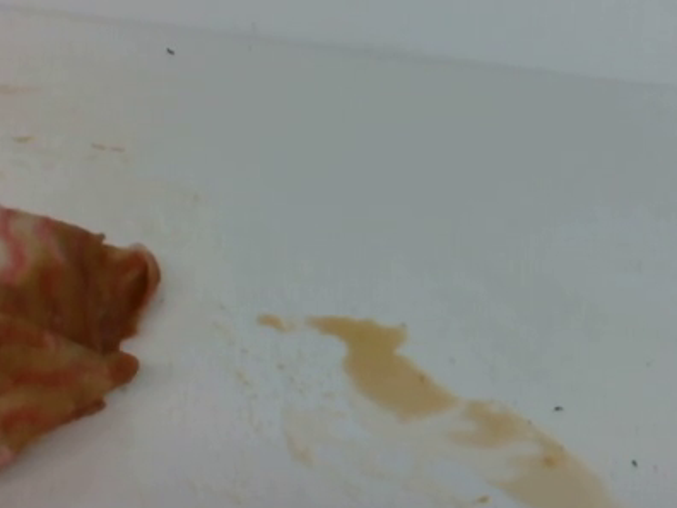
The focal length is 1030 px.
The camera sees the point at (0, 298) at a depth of 358 mm.
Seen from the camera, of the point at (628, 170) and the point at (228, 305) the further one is the point at (628, 170).
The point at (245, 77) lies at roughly 568 mm from the camera.
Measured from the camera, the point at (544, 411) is 393 mm away.
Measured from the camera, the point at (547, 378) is 408 mm away.
